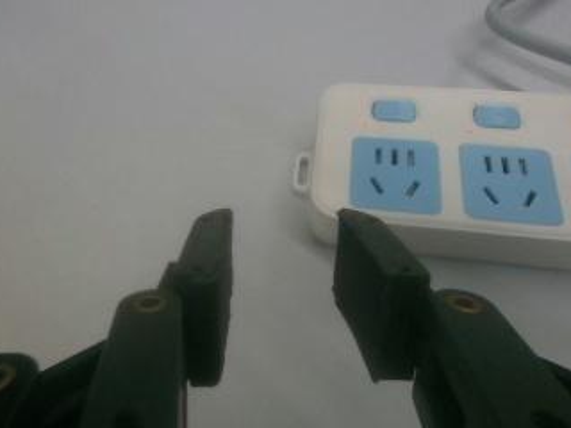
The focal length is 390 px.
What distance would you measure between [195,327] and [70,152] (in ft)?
0.558

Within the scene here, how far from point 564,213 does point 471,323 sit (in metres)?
0.110

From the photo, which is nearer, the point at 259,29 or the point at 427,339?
the point at 427,339

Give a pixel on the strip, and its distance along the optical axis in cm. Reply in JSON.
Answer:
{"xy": [479, 179], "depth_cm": 15.7}

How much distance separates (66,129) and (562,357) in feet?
0.835

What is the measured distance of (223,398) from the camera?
147mm

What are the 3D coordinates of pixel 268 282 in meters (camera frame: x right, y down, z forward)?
(-0.008, 0.030, 0.168)

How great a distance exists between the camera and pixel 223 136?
20.4cm

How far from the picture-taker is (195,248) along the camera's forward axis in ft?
0.271

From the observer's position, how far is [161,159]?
0.648 feet

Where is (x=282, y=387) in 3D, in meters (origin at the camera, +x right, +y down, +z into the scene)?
(-0.001, 0.067, 0.150)

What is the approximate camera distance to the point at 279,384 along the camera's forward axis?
0.493ft

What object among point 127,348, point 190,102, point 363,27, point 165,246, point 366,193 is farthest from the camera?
point 363,27

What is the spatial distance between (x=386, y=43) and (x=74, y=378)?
23.4cm

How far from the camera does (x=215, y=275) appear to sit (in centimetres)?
7.3

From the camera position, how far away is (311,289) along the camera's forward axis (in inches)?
6.58

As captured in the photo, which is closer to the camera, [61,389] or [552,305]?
[61,389]

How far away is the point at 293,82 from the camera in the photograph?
22.1 centimetres
